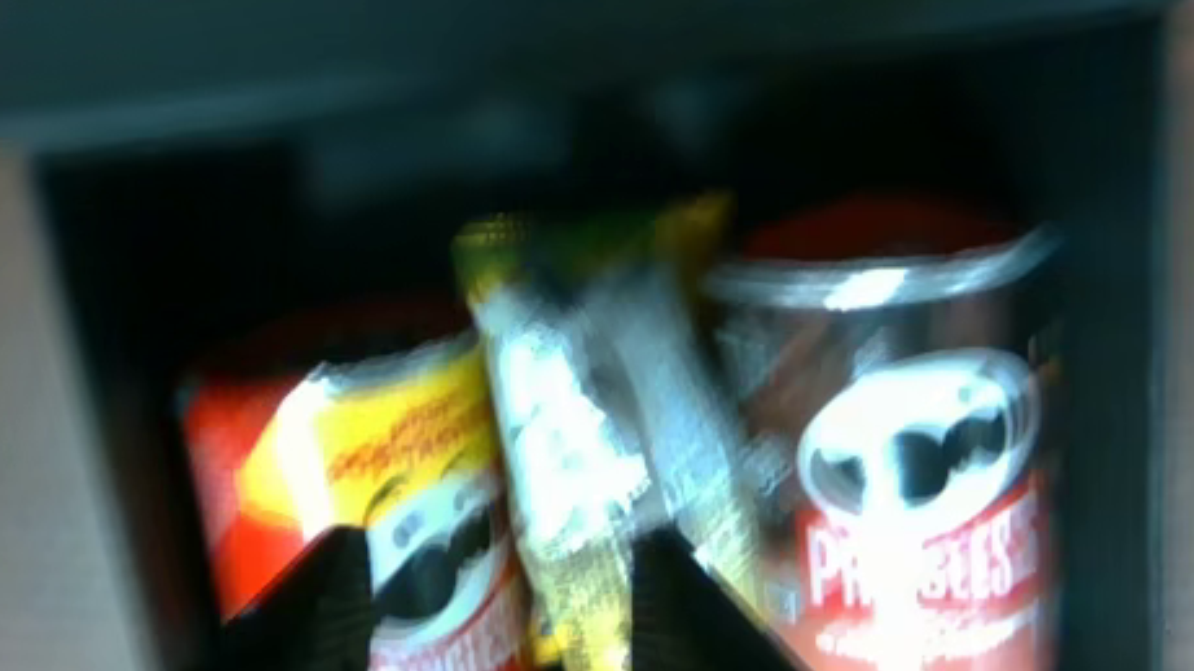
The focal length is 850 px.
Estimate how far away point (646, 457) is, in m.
0.164
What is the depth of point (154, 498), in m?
0.164
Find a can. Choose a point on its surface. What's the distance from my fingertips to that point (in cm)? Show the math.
Where the fingertips would meet: pixel (487, 570), depth ≈ 9.5 cm
Can: pixel (889, 322), depth ≈ 15.8 cm
Forward = object depth - fingertip depth = 15.8 - 9.5 = 6.3 cm
Right of the fingertips ≈ 7.5 cm
Down from the fingertips ≈ -2.4 cm
Straight-line distance = √(forward² + right² + down²) = √(6.3² + 7.5² + (-2.4)²) = 10.1 cm
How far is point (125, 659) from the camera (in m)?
0.241
